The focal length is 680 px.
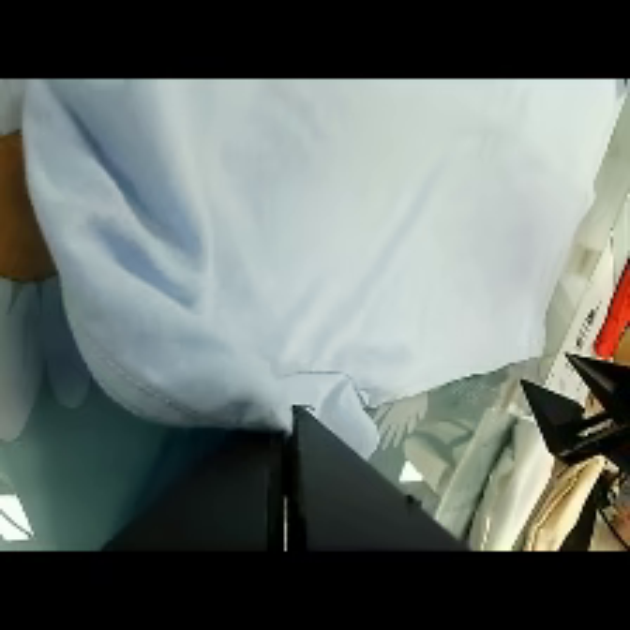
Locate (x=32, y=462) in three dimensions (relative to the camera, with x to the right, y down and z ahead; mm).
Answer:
(-72, 38, 186)

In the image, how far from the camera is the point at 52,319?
0.572 feet

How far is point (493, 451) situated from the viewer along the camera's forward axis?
2.286 ft

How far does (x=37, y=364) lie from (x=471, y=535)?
66.9cm

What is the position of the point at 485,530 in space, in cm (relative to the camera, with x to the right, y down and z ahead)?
(21.3, 22.8, 75.2)

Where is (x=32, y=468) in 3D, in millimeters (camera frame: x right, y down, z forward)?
(-72, 39, 186)

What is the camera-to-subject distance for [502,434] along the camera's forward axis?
2.281ft

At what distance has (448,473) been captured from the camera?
575 millimetres

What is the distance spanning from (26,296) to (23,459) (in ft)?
0.157

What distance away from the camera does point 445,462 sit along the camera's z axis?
0.556 meters

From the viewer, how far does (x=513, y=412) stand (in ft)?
2.289

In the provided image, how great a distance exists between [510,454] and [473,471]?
108mm

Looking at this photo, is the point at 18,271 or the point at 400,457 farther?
the point at 400,457

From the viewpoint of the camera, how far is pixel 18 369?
0.561ft

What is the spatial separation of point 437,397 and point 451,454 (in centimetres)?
10.7

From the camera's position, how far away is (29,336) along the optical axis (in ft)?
0.559

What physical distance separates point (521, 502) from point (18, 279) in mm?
714

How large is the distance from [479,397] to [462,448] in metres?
0.050

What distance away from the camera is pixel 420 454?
1.602ft
